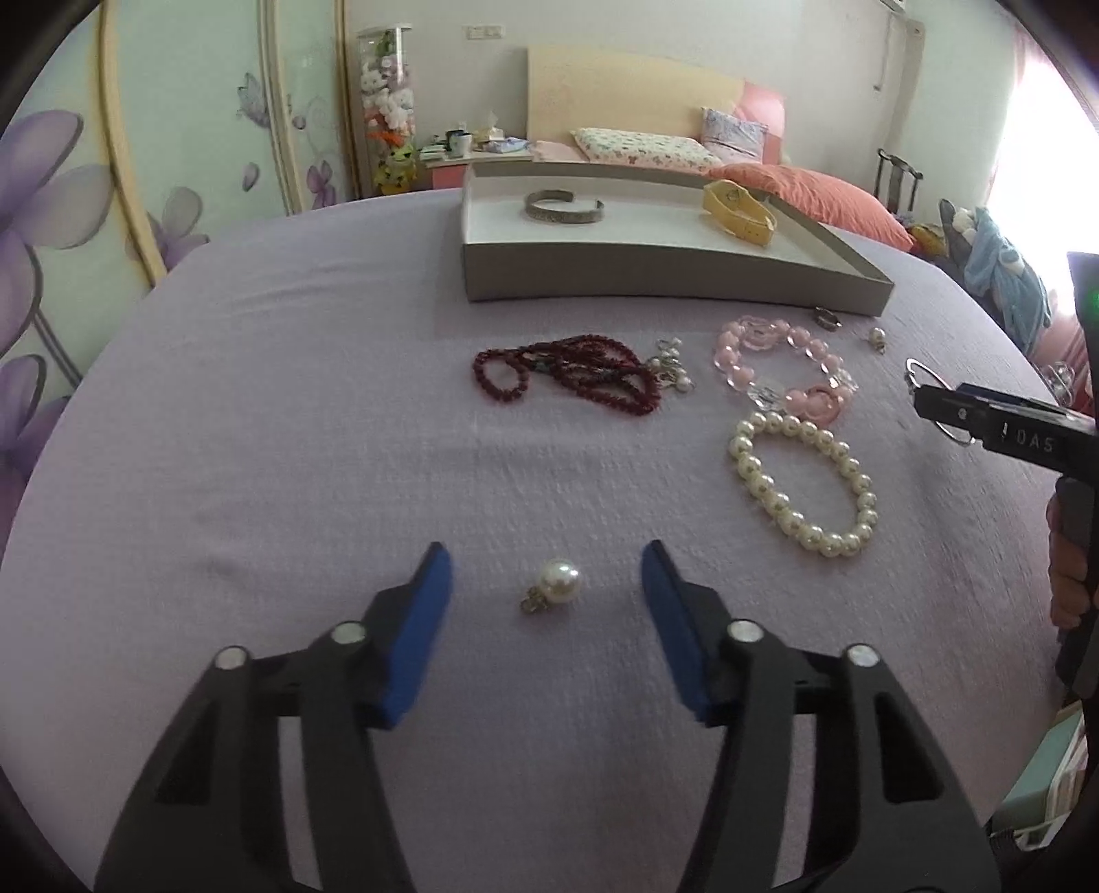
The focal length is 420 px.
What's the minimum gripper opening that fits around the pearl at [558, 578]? Best guess: 1.2 cm.
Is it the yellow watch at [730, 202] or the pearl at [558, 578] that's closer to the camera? That's the pearl.
